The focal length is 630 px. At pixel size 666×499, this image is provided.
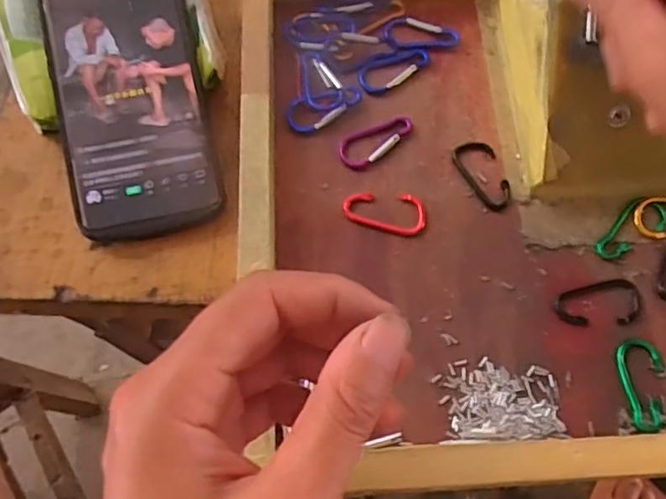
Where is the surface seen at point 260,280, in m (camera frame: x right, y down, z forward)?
(-0.021, 0.009, 0.185)

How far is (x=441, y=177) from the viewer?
13.53 inches

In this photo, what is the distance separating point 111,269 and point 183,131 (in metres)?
0.085

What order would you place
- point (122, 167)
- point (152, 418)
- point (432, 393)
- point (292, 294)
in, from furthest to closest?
point (122, 167)
point (432, 393)
point (292, 294)
point (152, 418)

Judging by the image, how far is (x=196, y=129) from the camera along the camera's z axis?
353 mm

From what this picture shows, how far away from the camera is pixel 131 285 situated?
1.114ft

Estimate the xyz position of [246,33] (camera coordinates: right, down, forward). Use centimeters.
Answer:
(-4.8, -12.0, 35.2)

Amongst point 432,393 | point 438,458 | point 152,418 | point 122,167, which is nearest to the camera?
point 152,418

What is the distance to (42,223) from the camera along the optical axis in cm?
36.1

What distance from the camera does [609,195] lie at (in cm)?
33.1

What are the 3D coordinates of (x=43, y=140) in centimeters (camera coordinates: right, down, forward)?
(-16.9, -6.4, 37.8)

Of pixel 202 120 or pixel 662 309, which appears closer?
pixel 662 309

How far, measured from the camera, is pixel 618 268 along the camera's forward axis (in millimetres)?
320

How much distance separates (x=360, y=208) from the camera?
1.102ft

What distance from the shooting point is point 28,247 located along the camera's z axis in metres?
0.347

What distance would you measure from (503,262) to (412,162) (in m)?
0.075

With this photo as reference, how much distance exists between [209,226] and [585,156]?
0.202 m

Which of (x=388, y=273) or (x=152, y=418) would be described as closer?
(x=152, y=418)

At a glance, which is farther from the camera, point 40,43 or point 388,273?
point 40,43

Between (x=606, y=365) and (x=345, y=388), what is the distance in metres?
0.188

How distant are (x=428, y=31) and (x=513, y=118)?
0.248 feet

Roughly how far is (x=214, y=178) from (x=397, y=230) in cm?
10.4

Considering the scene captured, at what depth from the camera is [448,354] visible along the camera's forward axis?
306mm
